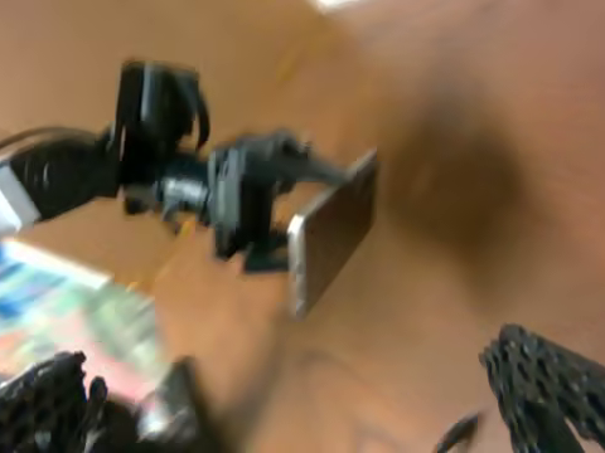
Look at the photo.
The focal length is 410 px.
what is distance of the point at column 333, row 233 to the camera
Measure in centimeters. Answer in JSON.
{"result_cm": 29.9}
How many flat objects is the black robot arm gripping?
One
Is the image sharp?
No, it's blurry
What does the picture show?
A black robot arm's gripper holds a thin, flat, brownish object with a pale edge above a brown surface, with dark textured gripper fingers at the bottom corners.
